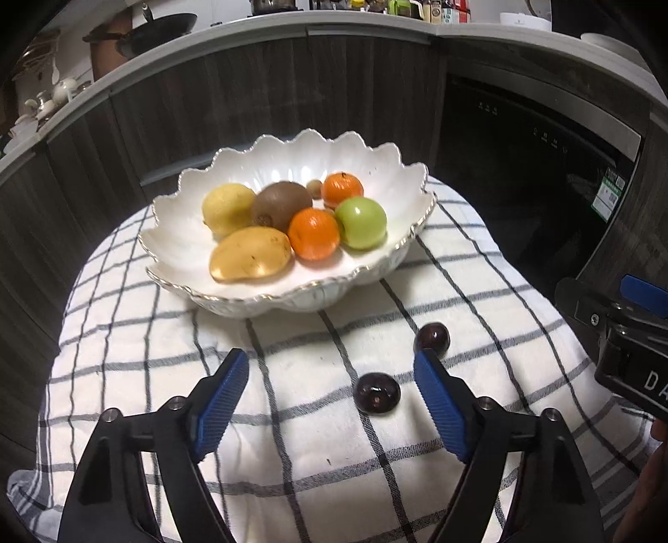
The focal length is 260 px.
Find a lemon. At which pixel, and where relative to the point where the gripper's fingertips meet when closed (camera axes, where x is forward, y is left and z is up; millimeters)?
(228, 209), offset (102, 102, 109)

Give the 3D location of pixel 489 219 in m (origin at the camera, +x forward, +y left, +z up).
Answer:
(0.578, -0.425, 0.173)

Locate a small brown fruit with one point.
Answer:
[314, 187]

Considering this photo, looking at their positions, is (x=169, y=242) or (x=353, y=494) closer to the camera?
(x=353, y=494)

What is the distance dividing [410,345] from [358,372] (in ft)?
0.150

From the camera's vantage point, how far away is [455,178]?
26.81 inches

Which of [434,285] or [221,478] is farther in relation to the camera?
[434,285]

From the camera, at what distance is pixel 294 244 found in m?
0.218

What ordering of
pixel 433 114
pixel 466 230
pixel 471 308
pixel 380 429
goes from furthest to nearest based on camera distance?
pixel 433 114, pixel 466 230, pixel 471 308, pixel 380 429

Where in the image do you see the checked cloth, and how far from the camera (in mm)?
(292, 439), 143 mm

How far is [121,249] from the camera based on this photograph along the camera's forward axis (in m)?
0.286

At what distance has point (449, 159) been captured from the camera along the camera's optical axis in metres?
0.678

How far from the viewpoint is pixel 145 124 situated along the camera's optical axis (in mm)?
494

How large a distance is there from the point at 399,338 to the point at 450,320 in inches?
1.90

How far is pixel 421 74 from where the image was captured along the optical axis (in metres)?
0.542

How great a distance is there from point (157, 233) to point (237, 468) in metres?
0.216

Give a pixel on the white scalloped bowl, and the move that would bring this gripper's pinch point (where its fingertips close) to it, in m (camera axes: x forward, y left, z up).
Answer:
(267, 301), offset (0.016, 0.037, 0.025)

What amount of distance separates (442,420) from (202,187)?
332 millimetres

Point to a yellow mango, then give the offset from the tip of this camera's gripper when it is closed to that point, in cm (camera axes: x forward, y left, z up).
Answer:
[251, 255], offset (7.0, 6.5, 5.8)

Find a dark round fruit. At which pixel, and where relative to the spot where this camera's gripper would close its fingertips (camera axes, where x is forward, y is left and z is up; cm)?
(377,393), offset (1.2, -2.8, -3.0)

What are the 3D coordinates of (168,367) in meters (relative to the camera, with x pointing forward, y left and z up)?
(0.175, 0.136, -0.070)

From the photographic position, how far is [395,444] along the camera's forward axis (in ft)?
0.449

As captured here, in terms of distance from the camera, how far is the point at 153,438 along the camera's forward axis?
50 millimetres
